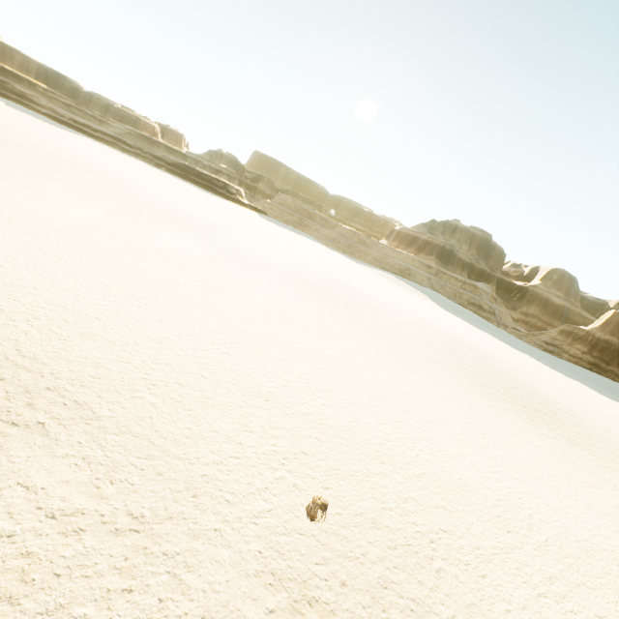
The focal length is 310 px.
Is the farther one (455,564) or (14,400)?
(455,564)

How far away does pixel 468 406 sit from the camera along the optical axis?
634 inches

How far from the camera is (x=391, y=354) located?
18891mm

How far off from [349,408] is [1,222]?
1569 centimetres

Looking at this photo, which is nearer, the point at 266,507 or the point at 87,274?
the point at 266,507

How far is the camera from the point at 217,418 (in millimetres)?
7570

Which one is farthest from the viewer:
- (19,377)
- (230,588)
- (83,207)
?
(83,207)

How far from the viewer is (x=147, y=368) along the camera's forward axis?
321 inches

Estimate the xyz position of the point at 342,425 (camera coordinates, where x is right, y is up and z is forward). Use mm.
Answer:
(1037, -3591, 9617)

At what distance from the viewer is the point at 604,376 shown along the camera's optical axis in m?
65.1

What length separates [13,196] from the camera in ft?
52.9

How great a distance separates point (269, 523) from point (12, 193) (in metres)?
21.1

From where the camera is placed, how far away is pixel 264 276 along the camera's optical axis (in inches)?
938

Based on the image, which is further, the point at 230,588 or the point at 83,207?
the point at 83,207

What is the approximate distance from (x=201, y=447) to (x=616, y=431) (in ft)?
115

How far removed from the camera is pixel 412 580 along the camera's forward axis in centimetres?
582

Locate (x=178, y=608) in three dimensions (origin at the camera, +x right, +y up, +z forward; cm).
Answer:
(-172, -392, 405)

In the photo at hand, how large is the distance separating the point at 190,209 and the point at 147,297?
110 feet

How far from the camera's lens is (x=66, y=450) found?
5324 millimetres

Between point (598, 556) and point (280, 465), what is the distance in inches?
389

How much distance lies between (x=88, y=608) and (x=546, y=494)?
538 inches

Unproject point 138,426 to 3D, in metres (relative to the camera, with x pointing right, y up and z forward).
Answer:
(-3.53, -2.41, 6.40)

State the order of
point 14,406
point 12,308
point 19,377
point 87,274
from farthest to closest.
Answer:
1. point 87,274
2. point 12,308
3. point 19,377
4. point 14,406
